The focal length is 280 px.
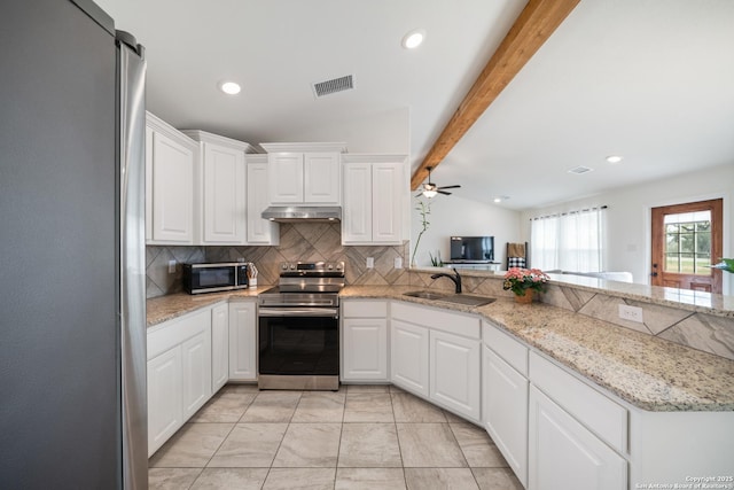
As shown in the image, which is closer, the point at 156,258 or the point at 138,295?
the point at 138,295

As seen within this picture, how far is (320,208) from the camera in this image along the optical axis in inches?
106

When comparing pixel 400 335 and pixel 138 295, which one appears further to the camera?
pixel 400 335

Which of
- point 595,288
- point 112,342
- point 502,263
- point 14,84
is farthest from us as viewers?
point 502,263

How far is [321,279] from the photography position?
3018 millimetres

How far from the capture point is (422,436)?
1884 mm

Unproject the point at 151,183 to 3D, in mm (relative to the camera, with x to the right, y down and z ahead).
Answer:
(-1616, -465, 2066)

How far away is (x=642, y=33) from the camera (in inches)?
79.5

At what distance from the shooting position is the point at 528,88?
2787 millimetres

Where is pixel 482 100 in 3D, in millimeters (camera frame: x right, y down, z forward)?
(1161, -1455, 2770)

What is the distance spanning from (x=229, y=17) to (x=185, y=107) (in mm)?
1108

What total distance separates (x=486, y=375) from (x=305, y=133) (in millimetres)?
2957

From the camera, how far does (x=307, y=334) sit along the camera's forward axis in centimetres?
242

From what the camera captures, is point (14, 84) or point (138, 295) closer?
point (14, 84)

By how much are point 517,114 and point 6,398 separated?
4.10 m

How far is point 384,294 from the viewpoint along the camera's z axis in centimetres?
252

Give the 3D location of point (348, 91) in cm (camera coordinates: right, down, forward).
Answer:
(-18, -145, 259)

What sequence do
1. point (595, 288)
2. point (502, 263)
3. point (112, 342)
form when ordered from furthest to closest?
point (502, 263) → point (595, 288) → point (112, 342)

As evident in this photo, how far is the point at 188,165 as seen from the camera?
8.00 feet

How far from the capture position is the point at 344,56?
211 cm

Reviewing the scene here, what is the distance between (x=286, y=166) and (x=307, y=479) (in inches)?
96.5

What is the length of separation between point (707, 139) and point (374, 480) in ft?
16.4

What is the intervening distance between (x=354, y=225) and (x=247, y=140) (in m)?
1.61
